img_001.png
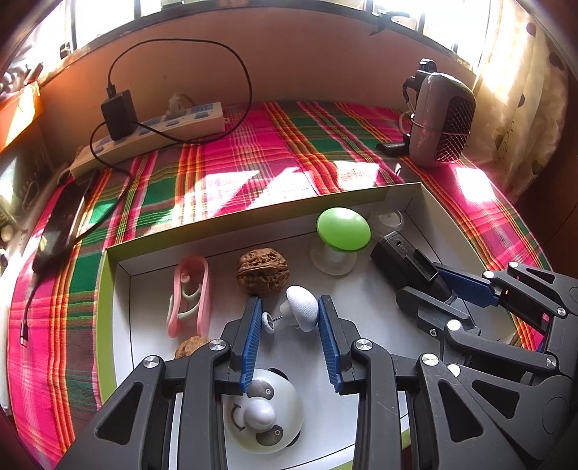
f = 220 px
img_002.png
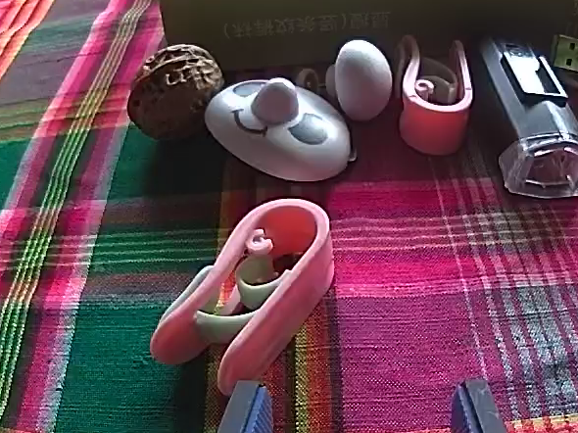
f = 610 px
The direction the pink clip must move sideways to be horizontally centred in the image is left.
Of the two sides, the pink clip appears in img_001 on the left.
